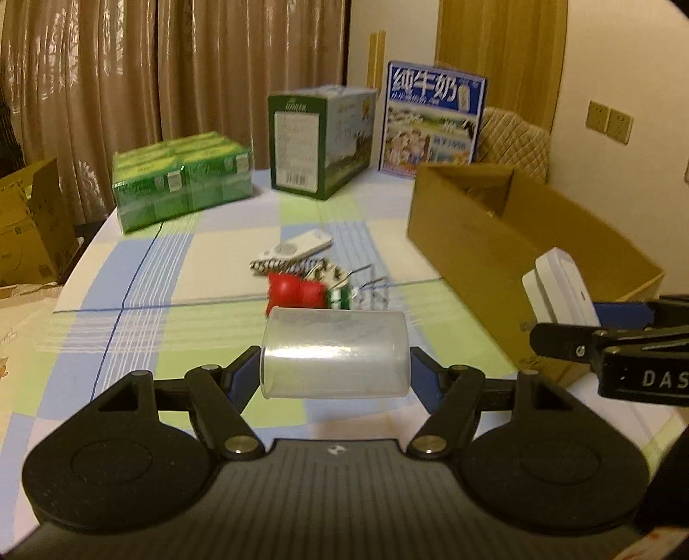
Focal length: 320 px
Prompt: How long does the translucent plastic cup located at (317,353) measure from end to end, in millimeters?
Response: 66 mm

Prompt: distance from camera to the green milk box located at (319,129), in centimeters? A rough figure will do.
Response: 53 cm

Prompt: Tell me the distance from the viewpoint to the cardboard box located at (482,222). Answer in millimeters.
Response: 326 mm

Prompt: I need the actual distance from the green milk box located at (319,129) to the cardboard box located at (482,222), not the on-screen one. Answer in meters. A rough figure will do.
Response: 0.34 m

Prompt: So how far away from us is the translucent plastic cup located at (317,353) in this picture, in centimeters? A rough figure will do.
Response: 14 cm

